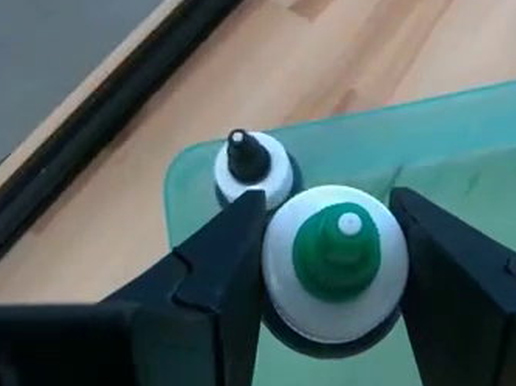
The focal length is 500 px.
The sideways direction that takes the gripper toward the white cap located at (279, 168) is left.
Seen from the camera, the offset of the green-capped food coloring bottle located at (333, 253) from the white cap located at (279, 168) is 0.4 inches to the right, 0.2 inches down and 3.8 inches back.
